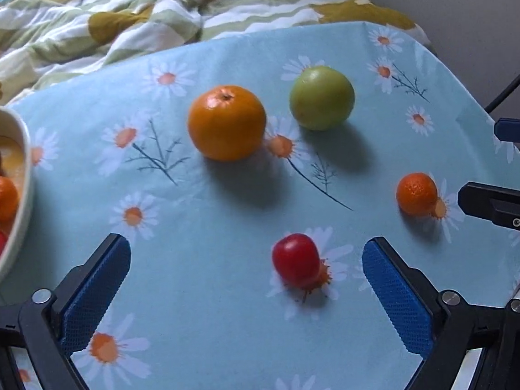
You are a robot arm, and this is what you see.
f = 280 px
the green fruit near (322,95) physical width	5.2 cm
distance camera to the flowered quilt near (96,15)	55.4 cm
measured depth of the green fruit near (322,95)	20.8 cm
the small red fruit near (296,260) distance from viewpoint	16.1 cm
